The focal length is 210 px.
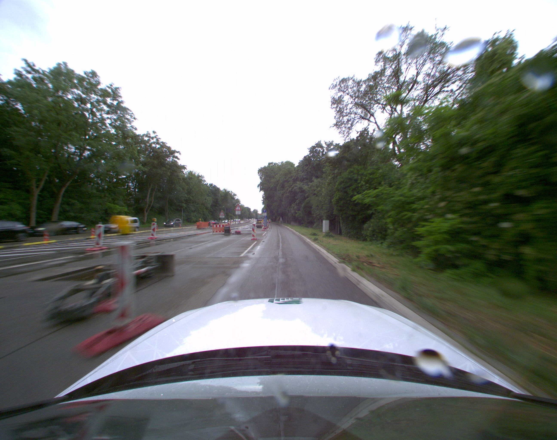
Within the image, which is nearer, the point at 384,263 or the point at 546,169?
the point at 546,169

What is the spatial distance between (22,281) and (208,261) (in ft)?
14.9

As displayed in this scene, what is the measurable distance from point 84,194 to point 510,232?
118 feet

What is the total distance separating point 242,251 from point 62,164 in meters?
28.5

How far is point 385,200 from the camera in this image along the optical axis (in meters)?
7.73

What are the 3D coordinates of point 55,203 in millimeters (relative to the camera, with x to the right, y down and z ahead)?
(-23849, -1536, 21955)

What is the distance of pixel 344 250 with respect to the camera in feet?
28.9

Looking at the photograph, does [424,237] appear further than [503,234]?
Yes

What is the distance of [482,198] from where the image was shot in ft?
16.1

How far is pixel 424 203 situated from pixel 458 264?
1869 mm

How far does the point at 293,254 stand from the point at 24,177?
31.6 metres

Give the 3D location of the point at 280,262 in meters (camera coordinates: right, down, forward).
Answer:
(-0.07, 1.53, 7.45)

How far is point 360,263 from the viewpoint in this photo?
6.21 metres

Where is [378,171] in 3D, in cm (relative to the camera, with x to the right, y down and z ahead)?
(652, -320, 1416)

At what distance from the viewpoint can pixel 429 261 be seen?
5743 millimetres

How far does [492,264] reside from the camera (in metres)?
4.79

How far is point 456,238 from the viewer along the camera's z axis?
5104 millimetres

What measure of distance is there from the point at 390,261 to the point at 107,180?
41.1 metres

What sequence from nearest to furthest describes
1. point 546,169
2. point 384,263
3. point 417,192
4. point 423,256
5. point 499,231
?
1. point 546,169
2. point 499,231
3. point 423,256
4. point 384,263
5. point 417,192

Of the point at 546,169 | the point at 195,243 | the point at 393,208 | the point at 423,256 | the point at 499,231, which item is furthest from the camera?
the point at 195,243

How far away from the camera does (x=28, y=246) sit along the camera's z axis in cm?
1112

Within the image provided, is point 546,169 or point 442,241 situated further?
point 442,241

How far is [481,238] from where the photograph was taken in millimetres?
4718
